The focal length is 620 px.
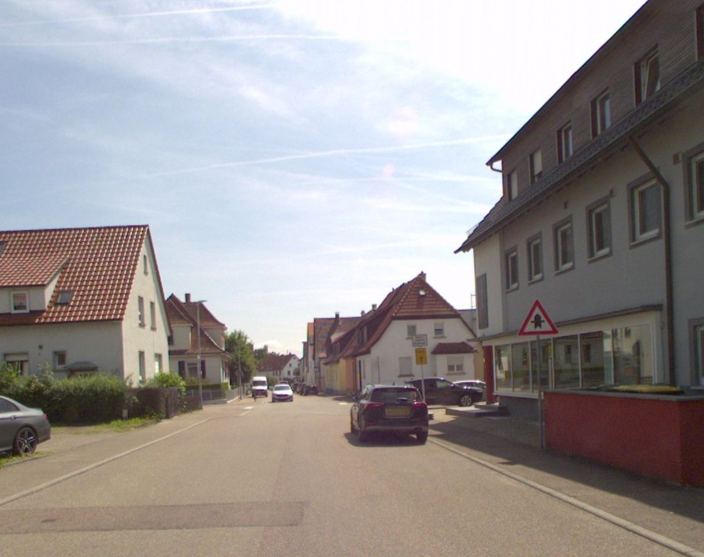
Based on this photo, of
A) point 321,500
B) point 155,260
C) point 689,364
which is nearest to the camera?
point 321,500

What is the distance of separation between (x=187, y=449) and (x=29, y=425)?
11.8ft

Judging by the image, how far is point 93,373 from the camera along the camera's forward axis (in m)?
26.3

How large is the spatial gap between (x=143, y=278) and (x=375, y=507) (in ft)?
85.2

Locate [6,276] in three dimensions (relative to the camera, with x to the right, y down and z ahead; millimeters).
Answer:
(-15678, -22, 27364)

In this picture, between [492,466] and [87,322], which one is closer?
[492,466]

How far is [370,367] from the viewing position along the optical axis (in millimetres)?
47110

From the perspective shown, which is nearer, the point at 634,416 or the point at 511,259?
the point at 634,416

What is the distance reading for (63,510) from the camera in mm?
7428

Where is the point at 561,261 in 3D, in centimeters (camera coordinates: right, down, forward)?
(599, -40, 1855)

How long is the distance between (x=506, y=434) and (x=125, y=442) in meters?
10.3

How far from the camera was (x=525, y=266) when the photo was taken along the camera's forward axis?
20.9 metres

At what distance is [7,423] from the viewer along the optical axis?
42.0 feet

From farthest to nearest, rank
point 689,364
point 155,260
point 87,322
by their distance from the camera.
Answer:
point 155,260
point 87,322
point 689,364

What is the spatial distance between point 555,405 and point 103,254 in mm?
24251

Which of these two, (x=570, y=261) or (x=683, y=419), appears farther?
(x=570, y=261)

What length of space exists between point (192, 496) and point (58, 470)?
14.3 feet

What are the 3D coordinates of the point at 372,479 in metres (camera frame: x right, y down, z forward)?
(0.29, 3.14, 9.45)

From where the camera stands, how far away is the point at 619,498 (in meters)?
7.38

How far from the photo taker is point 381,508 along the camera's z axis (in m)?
7.13

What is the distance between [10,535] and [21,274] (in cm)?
2472

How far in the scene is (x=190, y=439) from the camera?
1735cm

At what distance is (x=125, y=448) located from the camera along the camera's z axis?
14.7 meters
